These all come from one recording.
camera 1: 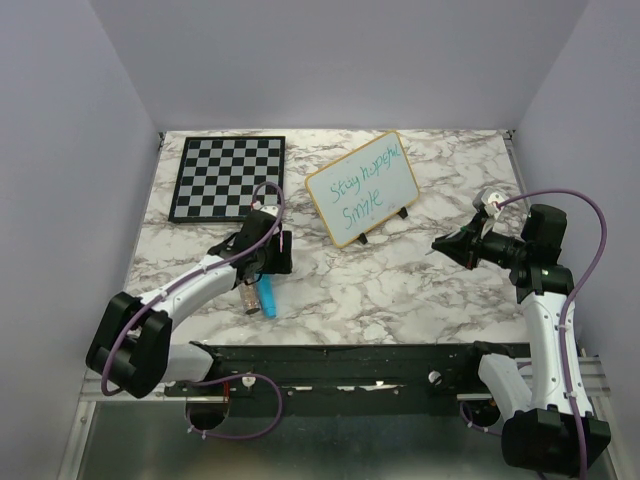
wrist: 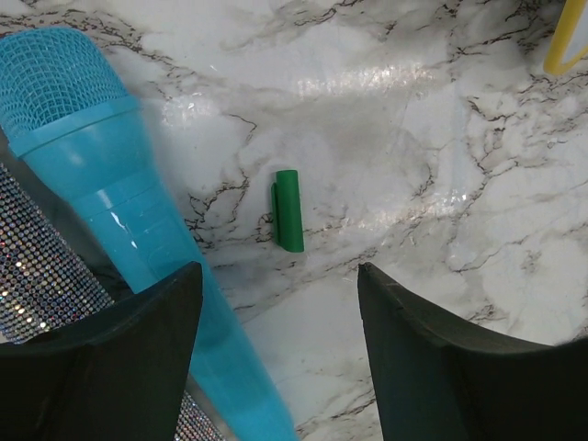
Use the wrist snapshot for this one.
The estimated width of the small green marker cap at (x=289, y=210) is 1.5 centimeters.
